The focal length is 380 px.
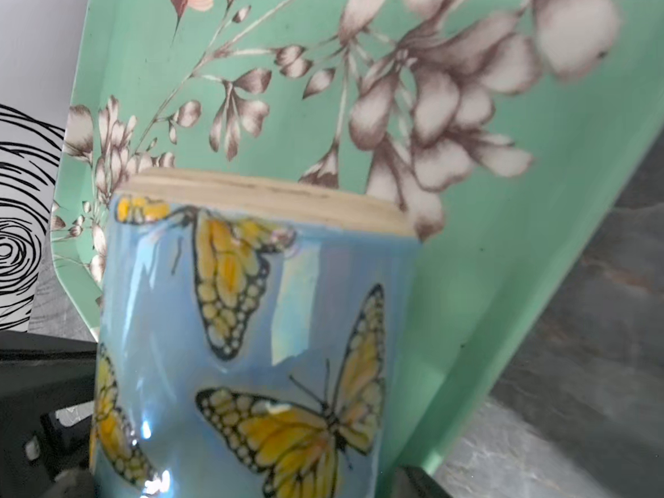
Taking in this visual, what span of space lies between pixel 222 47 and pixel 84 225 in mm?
178

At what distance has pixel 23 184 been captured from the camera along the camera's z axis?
0.343 m

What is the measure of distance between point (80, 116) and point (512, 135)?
0.915 ft

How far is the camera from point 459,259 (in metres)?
0.127

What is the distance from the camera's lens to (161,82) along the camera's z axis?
0.701 ft

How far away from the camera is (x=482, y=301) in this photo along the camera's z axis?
0.123 metres

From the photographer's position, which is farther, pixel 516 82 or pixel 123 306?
pixel 516 82

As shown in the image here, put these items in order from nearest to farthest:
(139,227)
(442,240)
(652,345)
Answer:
(139,227) < (652,345) < (442,240)

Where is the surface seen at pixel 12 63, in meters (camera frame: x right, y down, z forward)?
(-0.291, -0.161, 0.300)

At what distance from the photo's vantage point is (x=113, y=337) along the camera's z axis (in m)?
0.073

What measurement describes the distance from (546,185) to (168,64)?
19.5 cm

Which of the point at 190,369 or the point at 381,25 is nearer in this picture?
the point at 190,369

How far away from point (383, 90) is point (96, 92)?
22.9cm

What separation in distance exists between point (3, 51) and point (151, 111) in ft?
0.706

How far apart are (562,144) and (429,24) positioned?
53 millimetres

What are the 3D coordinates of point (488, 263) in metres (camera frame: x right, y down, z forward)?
(0.042, 0.004, 0.123)

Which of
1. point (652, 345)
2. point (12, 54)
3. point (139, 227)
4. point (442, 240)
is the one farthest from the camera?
point (12, 54)

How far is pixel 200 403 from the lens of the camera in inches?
2.76

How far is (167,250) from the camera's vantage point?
0.068 metres

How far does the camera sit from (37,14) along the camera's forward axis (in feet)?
0.987

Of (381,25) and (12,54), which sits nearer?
(381,25)

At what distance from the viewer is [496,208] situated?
0.123 metres

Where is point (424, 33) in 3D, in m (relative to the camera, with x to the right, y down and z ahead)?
(0.027, -0.064, 0.134)
